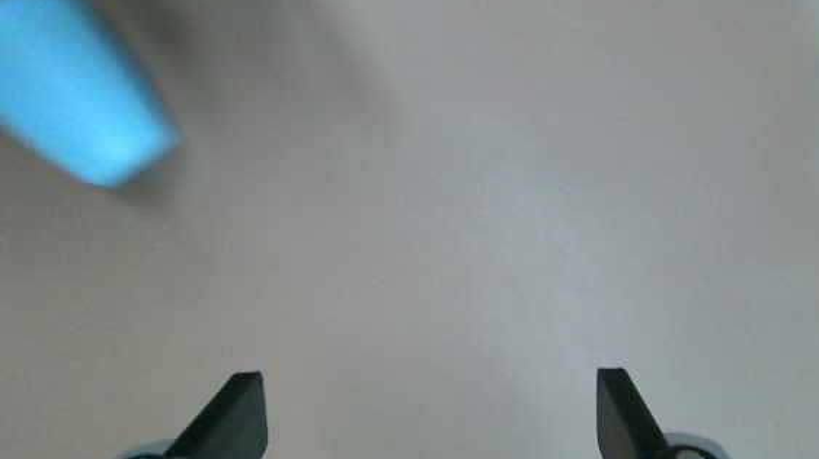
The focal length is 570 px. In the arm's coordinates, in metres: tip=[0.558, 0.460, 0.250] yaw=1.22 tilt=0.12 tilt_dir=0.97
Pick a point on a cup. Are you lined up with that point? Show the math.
Cup: pixel (73, 84)
Spot straight below the gripper: (412, 209)
Error right in the image ≈ -0.181 m
Error up in the image ≈ 0.090 m
Image right, in the arm's axes = (cos(yaw), sin(yaw)) = (cos(1.22), sin(1.22)) = (0.344, 0.939)
Image up, in the arm's axes = (-sin(yaw), cos(yaw)) = (-0.939, 0.344)
Move = error right · image right + error up · image up = -0.181 · (0.344, 0.939) + 0.090 · (-0.939, 0.344) = (-0.147, -0.139) m
New position = tip + move = (0.558, 0.460) + (-0.147, -0.139) = (0.411, 0.321) m
Length of the move = √((-0.147)² + (-0.139)²) = 0.202 m
Lined up (within 0.02 m)? 0.202 ≥ 0.02, so no
